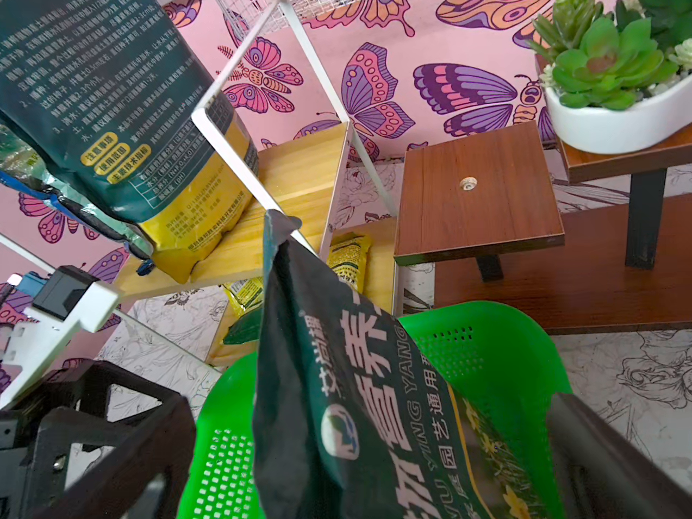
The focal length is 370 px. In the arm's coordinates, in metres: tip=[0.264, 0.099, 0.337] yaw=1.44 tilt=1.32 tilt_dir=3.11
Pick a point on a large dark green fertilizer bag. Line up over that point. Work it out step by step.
Large dark green fertilizer bag: pixel (379, 456)
Spot straight below the gripper: (468, 518)
Offset right in the picture ~ -0.023 m
Offset up in the picture ~ 0.011 m
Picture right, in the arm's axes = (cos(yaw), sin(yaw)) = (cos(1.44), sin(1.44)) = (0.130, 0.991)
Picture up, in the arm's axes = (-sin(yaw), cos(yaw)) = (-0.991, 0.130)
Move = offset right * picture right + offset up * picture up = -0.023 * (0.130, 0.991) + 0.011 * (-0.991, 0.130) = (-0.014, -0.021) m
Goal = tip + move = (0.264, 0.099) + (-0.014, -0.021) = (0.250, 0.078) m
Distance to move = sqrt((-0.014)**2 + (-0.021)**2) = 0.025 m
Lined up before moving (within 0.02 m)? 0.025 >= 0.02, so no
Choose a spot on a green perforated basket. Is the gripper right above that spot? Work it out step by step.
Green perforated basket: pixel (487, 348)
Spot straight below the gripper: (468, 518)
Offset right in the picture ~ 0.015 m
Offset up in the picture ~ 0.153 m
Picture right, in the arm's axes = (cos(yaw), sin(yaw)) = (cos(1.44), sin(1.44)) = (0.130, 0.991)
Picture up, in the arm's axes = (-sin(yaw), cos(yaw)) = (-0.991, 0.130)
Move = offset right * picture right + offset up * picture up = 0.015 * (0.130, 0.991) + 0.153 * (-0.991, 0.130) = (-0.150, 0.035) m
Goal = tip + move = (0.264, 0.099) + (-0.150, 0.035) = (0.114, 0.134) m
Distance to move = sqrt((-0.150)**2 + 0.035**2) = 0.154 m
Lined up (within 0.02 m)? 0.154 >= 0.02, so no
